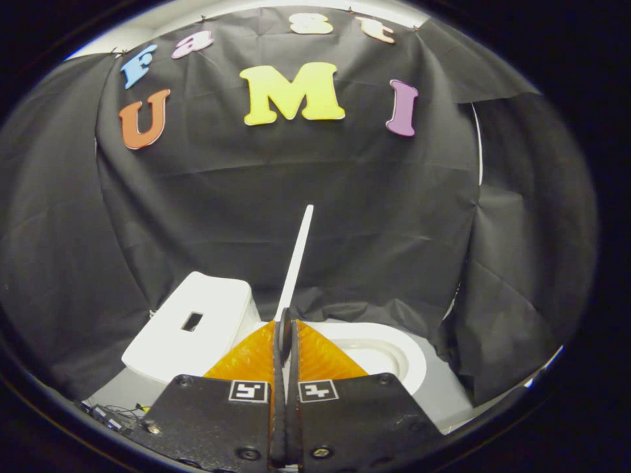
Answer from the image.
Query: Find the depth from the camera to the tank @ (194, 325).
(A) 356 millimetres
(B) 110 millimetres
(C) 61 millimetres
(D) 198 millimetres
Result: (A) 356 millimetres
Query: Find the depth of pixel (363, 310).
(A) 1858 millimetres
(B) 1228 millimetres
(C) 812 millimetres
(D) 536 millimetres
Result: (B) 1228 millimetres
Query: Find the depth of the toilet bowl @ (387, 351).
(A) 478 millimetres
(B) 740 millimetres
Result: (A) 478 millimetres
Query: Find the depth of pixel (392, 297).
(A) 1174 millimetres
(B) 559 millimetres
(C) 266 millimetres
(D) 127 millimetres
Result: (A) 1174 millimetres
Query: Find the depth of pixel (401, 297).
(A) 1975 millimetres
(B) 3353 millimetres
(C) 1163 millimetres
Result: (C) 1163 millimetres
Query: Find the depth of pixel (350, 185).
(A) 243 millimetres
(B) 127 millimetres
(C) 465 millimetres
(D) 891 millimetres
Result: (D) 891 millimetres
